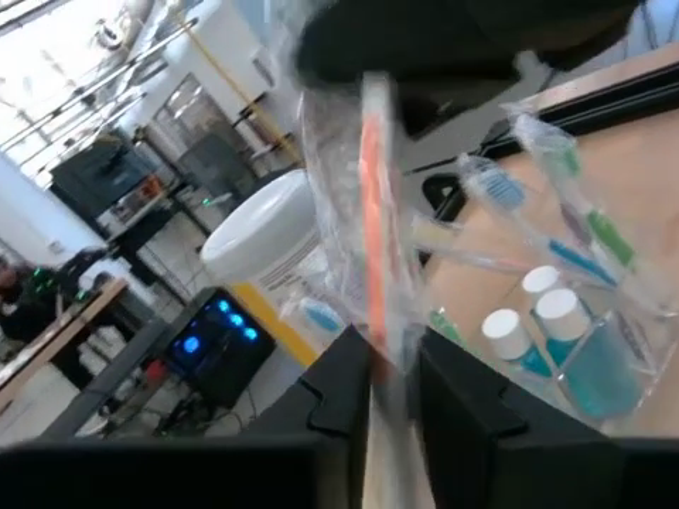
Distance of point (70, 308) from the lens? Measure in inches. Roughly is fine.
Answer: 98 in
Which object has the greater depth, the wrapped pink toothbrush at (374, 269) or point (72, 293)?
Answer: point (72, 293)
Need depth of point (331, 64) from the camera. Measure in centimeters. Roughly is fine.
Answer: 10 cm
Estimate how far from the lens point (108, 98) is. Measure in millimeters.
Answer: 4216 mm
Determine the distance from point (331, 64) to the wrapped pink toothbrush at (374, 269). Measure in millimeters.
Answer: 48 mm
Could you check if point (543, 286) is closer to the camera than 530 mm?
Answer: yes
